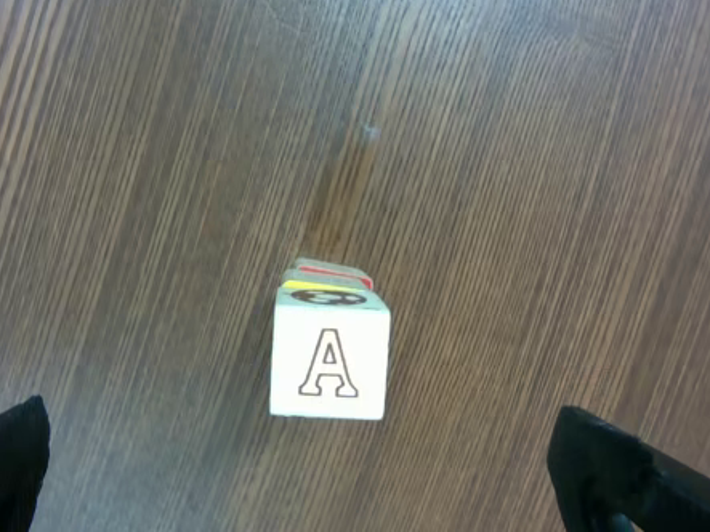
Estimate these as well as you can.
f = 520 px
Please find the distance between the bird cube at pixel (330, 322) and the gripper's fingertips. Use cm. Don't use digits.
five centimetres
